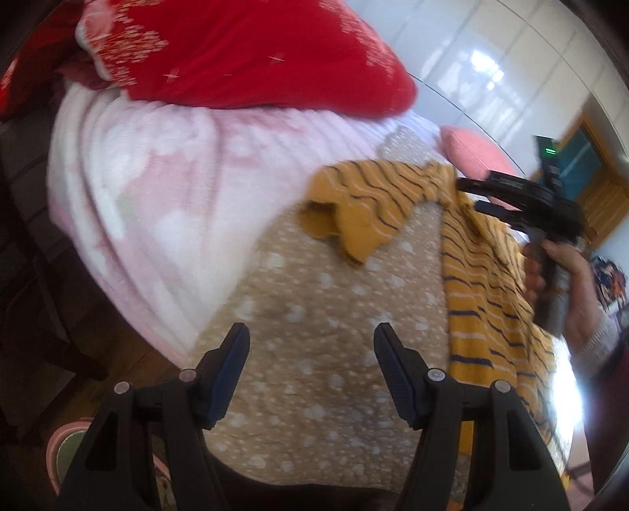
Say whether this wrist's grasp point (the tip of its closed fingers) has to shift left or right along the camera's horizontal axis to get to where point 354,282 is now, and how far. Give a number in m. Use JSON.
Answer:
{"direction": "right", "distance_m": 0.030}

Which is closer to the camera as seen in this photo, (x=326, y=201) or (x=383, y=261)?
(x=326, y=201)

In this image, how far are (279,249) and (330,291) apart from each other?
4.5 cm

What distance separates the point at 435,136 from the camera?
86.9 cm

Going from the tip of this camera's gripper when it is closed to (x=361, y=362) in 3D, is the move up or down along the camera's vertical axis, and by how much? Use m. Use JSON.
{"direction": "down", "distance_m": 0.033}

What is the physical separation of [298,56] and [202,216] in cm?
25.6

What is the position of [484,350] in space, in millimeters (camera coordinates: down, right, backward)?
(73, 145, -156)

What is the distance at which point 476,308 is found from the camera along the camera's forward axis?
18.4 centimetres

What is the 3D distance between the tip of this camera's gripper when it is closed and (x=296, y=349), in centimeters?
3.6

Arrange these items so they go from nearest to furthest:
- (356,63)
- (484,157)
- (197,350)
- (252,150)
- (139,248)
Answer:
(197,350) < (139,248) < (252,150) < (356,63) < (484,157)

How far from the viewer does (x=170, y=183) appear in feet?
0.540

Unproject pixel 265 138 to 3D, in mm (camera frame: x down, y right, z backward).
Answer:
(-150, -56, -259)

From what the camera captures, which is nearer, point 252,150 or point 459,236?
point 252,150

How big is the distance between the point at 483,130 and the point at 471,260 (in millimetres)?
2099

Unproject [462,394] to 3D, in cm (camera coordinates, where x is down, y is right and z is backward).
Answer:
(4.6, 5.3, -6.3)

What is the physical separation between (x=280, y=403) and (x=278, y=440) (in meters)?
0.032

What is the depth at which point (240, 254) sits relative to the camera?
0.163m

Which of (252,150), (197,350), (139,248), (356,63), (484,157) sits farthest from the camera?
(484,157)

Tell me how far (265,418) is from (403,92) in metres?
0.644

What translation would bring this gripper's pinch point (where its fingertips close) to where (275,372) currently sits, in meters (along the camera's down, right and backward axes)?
(0.041, -0.025, -0.026)

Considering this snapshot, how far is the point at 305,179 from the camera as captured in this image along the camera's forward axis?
0.231 meters

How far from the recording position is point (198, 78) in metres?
0.204

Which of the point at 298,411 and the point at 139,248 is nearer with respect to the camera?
the point at 298,411

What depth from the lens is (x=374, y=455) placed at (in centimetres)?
16.4

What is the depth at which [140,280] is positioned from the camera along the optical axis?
0.662 ft

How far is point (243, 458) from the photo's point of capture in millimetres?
129

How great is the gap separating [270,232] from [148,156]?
141 millimetres
